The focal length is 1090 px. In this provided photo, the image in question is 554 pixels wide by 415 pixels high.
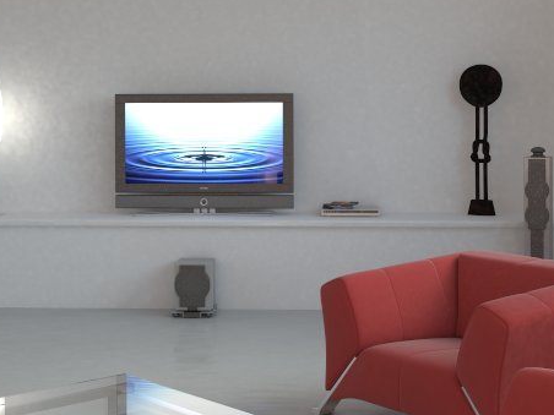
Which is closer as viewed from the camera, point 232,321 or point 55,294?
point 232,321

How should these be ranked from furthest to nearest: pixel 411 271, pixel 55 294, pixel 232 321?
1. pixel 55 294
2. pixel 232 321
3. pixel 411 271

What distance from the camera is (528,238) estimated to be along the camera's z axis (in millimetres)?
7469

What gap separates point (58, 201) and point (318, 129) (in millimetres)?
2121

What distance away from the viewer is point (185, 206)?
8268 millimetres

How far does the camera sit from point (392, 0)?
8278 millimetres

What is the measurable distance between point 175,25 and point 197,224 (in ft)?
5.40

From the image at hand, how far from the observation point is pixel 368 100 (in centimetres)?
835

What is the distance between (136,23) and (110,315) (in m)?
2.29

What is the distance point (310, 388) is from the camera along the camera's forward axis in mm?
5715

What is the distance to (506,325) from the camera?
4.22 m

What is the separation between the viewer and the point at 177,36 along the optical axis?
27.6 ft

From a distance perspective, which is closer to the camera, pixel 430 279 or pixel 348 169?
pixel 430 279

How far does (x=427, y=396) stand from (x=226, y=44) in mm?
4467

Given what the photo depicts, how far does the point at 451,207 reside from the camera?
330 inches

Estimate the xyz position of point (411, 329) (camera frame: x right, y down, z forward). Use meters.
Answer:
(0.62, 0.56, 5.10)

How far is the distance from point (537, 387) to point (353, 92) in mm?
5375

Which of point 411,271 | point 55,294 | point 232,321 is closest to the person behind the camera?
point 411,271

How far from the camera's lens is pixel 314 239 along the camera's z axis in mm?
7875

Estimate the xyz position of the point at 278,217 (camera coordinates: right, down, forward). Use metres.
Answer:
(0.01, 0.07, 8.05)

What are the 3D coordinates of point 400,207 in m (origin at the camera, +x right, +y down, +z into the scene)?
(0.95, 0.00, 8.42)

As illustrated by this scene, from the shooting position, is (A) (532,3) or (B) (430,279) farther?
(A) (532,3)

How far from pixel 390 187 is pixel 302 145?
0.76 meters
